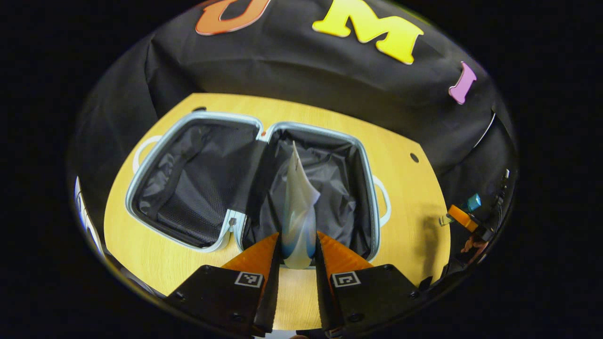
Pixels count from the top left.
Q1. Could you check if the pale blue suitcase at pixel x=200, y=117 is closer to the camera than 0.7 metres?
A1. Yes

Q2. Which one is deeper in the image, point x=338, y=178 or point x=264, y=79?
A2. Point x=264, y=79

Q3. Along the camera's viewing axis, how much farther is point x=314, y=100 than point x=230, y=170? Round it.
A3. 0.25 metres

Q4. Point x=373, y=123 — depth? Round it.
A4. 0.54 metres

Q5. Which is closest to the camera between point x=267, y=176 and point x=381, y=92?
A5. Point x=267, y=176

Q6. Determine the distance from the pale blue suitcase at pixel x=200, y=117 to point x=267, y=176. Round it.
A6. 0.24 metres

Q7. Distance of point x=373, y=123 relative to point x=230, y=170? Round it.
A7. 0.56 metres

